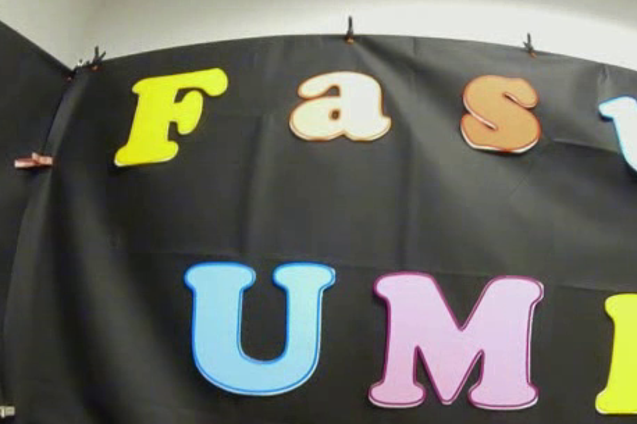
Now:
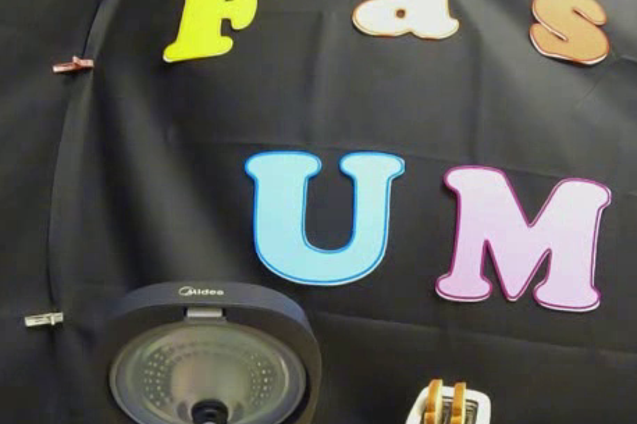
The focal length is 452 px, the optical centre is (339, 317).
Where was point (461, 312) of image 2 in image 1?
[395, 417]
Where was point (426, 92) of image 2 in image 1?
[358, 197]
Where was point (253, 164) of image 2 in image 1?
[192, 275]
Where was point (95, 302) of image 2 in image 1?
[44, 400]
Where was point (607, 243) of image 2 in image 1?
[541, 339]
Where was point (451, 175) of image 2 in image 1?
[381, 283]
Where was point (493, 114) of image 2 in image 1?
[422, 216]
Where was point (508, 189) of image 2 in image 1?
[437, 294]
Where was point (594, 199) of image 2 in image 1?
[526, 296]
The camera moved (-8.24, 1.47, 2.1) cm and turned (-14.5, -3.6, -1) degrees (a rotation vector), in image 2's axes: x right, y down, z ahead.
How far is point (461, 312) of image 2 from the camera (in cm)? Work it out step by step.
In image 1: (395, 417)
Lens distortion: too large to triangulate
Depth ≈ 91.8 cm
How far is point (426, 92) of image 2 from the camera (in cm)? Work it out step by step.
In image 1: (358, 197)
Lens distortion: too large to triangulate
Depth ≈ 83.6 cm
